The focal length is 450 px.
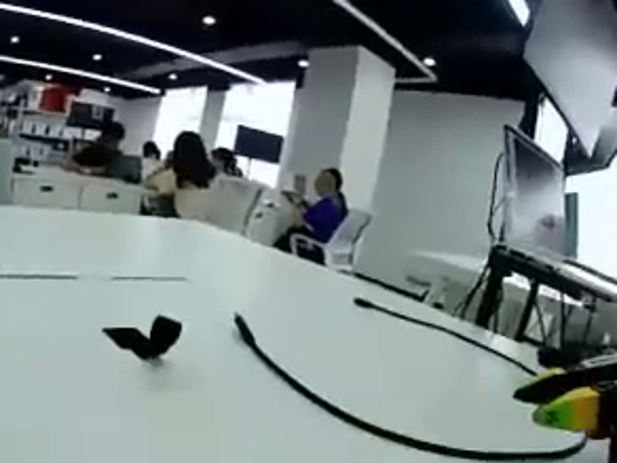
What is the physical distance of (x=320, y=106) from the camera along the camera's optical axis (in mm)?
4826

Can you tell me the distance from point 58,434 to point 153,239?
27.85 inches

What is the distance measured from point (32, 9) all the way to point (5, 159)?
4.629m

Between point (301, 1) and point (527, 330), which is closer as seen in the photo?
point (527, 330)

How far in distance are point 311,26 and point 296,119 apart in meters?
1.098

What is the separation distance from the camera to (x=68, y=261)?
0.563 metres

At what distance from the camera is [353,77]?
15.044ft

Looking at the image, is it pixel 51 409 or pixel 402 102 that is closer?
pixel 51 409

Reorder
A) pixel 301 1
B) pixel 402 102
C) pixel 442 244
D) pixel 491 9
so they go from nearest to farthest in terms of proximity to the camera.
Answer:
pixel 491 9 → pixel 301 1 → pixel 442 244 → pixel 402 102

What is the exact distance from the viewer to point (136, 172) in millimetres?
3138

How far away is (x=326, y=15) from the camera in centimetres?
417.0

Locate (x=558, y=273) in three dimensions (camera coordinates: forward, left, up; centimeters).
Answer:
(71.3, -45.8, -6.3)

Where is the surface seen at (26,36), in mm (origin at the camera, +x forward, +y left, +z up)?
(4919, 3760, 2885)

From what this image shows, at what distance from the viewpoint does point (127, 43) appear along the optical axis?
5233 mm

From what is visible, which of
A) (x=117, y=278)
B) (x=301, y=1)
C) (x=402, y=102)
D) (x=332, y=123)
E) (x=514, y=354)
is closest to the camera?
(x=117, y=278)

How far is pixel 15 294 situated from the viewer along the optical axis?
0.385 meters

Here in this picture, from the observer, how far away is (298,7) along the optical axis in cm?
410.6

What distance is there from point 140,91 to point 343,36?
110.49 inches

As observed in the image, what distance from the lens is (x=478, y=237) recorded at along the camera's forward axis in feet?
15.980

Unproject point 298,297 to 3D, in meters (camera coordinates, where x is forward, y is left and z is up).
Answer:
(0.672, 0.014, -0.099)

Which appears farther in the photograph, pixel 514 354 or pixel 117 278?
pixel 514 354

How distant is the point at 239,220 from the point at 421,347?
7.615ft

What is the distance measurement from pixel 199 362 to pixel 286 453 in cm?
13.3
